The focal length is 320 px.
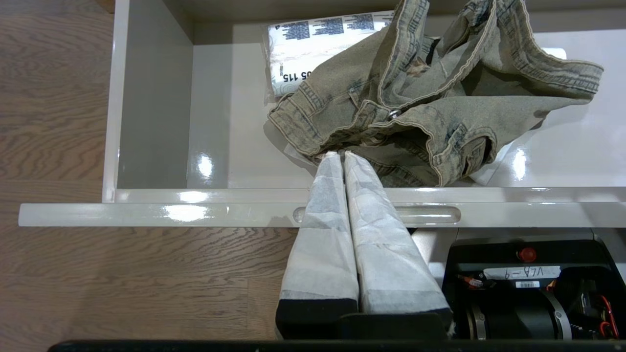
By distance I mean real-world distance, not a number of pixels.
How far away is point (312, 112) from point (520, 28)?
0.877 ft

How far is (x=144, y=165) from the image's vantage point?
1.242 feet

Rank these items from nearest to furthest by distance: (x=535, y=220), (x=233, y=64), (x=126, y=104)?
(x=535, y=220), (x=126, y=104), (x=233, y=64)

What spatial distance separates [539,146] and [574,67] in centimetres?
12.7

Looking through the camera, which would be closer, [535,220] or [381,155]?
[535,220]

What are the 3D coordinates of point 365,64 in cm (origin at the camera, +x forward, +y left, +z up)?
(43.9, -7.1, 16.1)

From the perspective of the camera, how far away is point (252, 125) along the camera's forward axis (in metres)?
0.49

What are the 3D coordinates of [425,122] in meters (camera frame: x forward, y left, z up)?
(0.310, -0.108, 0.057)

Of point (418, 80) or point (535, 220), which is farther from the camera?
point (418, 80)

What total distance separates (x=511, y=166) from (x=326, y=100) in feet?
0.93

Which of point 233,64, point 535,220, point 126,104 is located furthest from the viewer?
point 233,64

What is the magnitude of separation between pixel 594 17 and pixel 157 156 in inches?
25.95

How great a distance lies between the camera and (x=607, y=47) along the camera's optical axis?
0.47 meters

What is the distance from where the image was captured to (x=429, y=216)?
24.2cm

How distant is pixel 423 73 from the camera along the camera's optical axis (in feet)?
1.35

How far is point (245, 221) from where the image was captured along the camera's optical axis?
0.26 meters

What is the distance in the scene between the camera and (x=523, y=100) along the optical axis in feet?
1.19

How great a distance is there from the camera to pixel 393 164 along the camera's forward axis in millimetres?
446

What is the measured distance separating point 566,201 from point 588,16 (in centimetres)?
42.0

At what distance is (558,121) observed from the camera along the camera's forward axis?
462mm

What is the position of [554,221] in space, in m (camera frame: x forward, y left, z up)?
(0.230, -0.175, -0.029)

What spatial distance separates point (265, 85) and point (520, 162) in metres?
0.40
